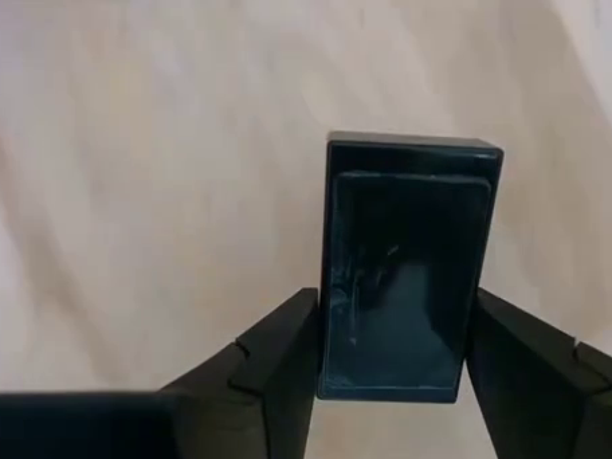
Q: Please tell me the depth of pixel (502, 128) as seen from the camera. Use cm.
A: I'd say 13.5 cm.
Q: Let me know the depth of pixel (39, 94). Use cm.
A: Roughly 14.6 cm.
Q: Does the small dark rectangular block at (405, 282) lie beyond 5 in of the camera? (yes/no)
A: No
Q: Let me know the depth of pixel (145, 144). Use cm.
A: The camera is 14.4 cm from pixel (145, 144).
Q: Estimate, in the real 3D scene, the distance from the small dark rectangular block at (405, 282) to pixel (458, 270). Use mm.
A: Straight line: 12 mm.
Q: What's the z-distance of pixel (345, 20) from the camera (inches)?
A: Its depth is about 5.4 in.
